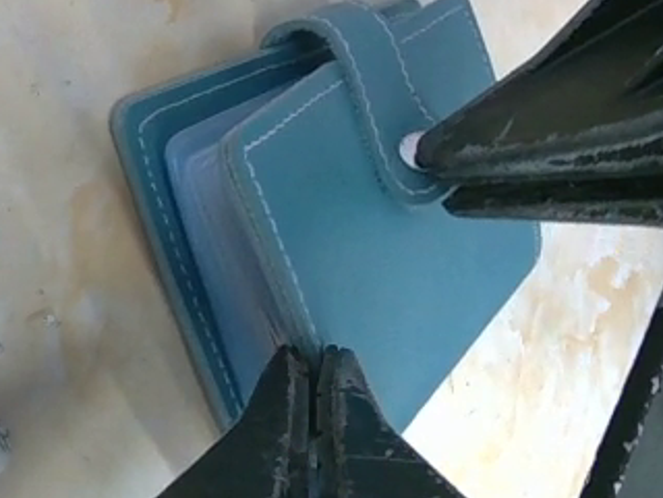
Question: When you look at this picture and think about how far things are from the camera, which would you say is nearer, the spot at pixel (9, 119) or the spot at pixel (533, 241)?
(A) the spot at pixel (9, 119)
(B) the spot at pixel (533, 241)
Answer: A

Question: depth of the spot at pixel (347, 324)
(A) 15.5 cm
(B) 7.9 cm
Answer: A

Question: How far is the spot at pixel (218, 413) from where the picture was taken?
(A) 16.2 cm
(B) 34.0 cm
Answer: A

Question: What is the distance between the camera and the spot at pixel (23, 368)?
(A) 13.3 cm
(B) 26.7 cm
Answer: A

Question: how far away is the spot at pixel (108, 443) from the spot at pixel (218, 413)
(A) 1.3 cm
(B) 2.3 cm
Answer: B

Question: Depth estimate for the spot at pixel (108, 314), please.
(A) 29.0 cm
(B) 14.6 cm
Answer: B

